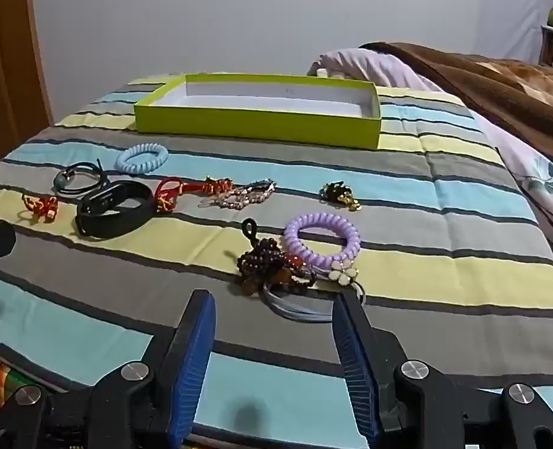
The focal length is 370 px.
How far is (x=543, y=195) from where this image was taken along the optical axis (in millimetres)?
399

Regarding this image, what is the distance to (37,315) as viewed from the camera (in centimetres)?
18.3

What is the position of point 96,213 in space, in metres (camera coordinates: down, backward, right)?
(-0.008, -0.272, -0.144)

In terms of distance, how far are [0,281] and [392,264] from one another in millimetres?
270

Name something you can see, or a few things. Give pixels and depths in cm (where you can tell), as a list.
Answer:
- empty lime-green box [256, 129]: 37.4 cm
- purple coil tie [322, 238]
- blue coil tie [141, 158]
- black wristband [113, 211]

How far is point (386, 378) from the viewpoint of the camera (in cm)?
7.8

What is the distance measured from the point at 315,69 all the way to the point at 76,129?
64.9 cm

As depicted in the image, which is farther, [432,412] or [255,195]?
[255,195]

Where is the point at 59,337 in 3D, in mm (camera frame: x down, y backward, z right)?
(64, -173, -121)

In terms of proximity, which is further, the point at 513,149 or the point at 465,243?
the point at 513,149

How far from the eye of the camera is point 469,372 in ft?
0.524

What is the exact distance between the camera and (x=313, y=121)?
0.356m

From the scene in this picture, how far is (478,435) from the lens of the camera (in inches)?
2.58

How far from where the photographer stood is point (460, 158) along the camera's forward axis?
1.128 feet

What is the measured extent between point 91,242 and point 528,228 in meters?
0.345

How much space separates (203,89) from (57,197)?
29.0 centimetres

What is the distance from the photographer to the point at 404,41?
1.501 m

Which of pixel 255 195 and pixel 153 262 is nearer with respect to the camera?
pixel 153 262
